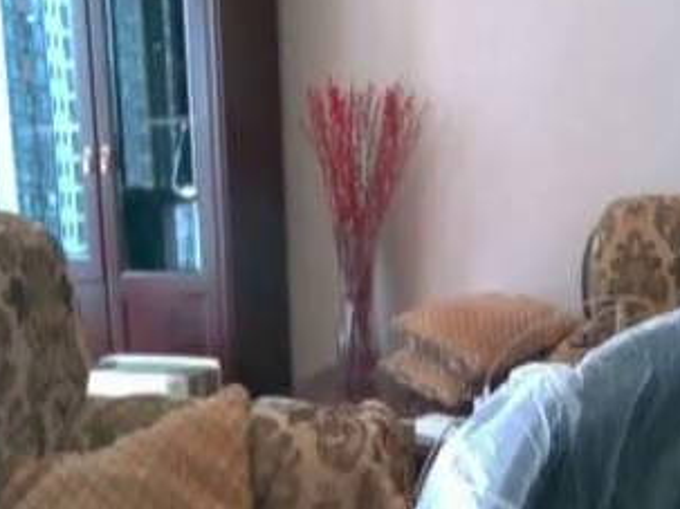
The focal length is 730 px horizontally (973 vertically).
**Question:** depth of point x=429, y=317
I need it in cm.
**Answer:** I'd estimate 211 cm.

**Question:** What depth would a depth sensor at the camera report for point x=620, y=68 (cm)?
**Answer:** About 228 cm.

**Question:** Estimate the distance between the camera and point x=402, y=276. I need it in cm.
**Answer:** The camera is 259 cm from point x=402, y=276.

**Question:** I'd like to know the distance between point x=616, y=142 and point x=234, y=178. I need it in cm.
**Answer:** Somewhere around 123 cm.

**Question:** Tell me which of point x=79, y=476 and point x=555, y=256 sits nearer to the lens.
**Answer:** point x=79, y=476

